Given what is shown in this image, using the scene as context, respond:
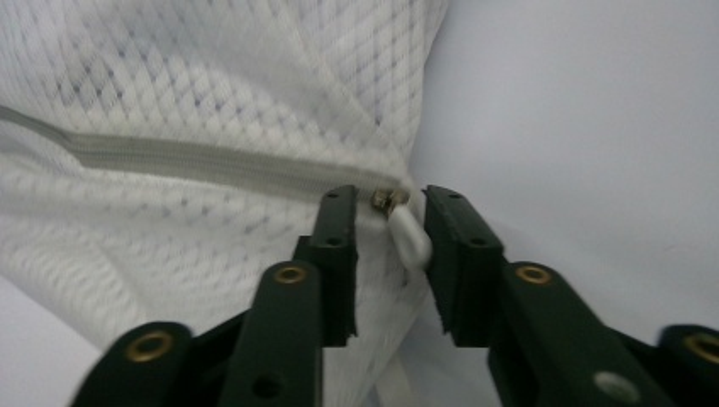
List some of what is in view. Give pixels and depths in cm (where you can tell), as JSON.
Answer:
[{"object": "closed zipper", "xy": [194, 161], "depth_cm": 13.4}, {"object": "white mesh bag", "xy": [204, 77]}]

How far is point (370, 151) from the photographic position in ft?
0.396

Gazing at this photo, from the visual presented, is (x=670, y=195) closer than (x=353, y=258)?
No

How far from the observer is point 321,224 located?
0.085 metres

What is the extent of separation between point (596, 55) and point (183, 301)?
20.8 centimetres

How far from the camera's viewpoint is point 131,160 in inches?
5.52

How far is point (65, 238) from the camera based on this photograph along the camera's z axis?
159 millimetres

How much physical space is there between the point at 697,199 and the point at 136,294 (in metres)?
0.221

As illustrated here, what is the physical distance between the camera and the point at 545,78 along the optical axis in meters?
0.170

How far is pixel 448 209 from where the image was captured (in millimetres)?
92

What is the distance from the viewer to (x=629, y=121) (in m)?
0.158

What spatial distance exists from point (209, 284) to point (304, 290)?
85 mm

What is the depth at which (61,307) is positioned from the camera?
0.147 meters

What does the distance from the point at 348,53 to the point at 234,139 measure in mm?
47

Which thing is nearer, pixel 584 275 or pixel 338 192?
pixel 338 192

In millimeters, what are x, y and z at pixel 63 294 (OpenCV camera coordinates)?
(-117, 36, 145)

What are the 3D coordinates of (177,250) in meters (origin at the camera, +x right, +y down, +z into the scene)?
(-0.070, 0.018, 0.141)
